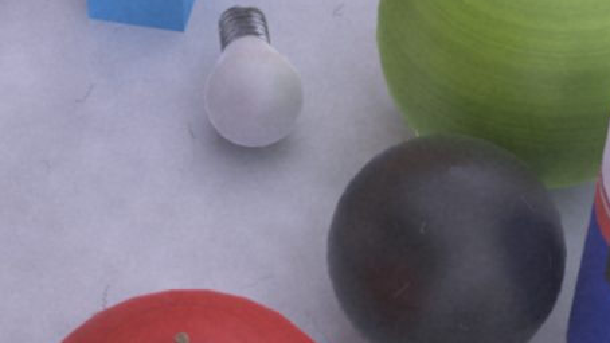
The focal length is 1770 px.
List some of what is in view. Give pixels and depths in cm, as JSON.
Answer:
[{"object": "bulb", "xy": [251, 82], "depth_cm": 46.4}, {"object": "ball", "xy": [446, 253], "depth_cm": 39.3}]

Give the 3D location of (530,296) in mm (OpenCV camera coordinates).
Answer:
(51, 28, 401)

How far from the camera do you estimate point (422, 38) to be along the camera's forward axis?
0.434 metres

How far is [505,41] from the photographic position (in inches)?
16.59

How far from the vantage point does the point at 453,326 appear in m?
0.398

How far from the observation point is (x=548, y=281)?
15.94 inches

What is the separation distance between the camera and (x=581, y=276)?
0.403 metres

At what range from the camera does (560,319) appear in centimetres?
44.5

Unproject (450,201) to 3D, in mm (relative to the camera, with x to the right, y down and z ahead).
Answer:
(33, 7, 396)

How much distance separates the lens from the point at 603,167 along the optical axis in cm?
37.7

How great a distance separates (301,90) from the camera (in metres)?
0.473
